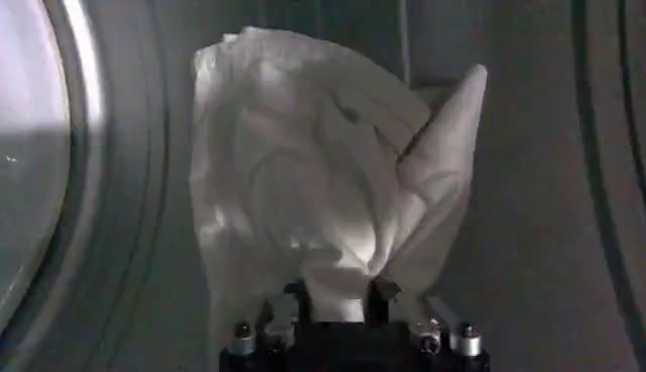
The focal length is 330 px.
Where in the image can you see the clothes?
[323, 172]

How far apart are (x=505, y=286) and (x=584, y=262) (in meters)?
0.054

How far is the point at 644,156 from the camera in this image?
223 mm

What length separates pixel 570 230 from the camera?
22.8 centimetres

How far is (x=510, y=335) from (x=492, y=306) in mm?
21

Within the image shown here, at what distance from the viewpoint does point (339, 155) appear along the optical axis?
0.197m

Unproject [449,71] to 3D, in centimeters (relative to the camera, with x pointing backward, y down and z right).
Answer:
(-24.0, -8.3, 9.3)

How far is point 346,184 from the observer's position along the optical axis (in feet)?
0.637

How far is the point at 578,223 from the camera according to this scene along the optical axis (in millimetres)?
228

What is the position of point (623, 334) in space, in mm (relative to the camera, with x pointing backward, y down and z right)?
(-209, 93, 190)

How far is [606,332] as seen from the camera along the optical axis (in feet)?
0.694

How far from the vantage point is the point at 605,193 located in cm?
22.7

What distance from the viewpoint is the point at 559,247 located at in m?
0.228

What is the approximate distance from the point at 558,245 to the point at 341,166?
164mm
